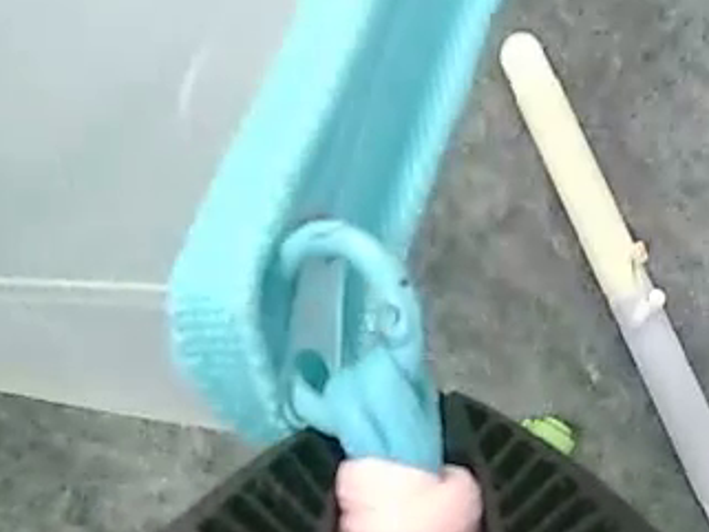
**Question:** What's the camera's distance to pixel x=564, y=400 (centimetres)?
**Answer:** 25.2 cm

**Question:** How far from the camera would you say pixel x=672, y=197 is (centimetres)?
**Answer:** 26.3 cm

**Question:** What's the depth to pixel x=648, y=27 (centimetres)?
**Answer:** 27.1 cm

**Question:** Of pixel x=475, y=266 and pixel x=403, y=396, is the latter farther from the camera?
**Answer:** No

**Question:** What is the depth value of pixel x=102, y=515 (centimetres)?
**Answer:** 24.5 cm

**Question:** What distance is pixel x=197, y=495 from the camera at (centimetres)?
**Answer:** 24.6 cm

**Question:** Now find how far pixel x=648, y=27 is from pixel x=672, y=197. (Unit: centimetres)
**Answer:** 4.9 cm

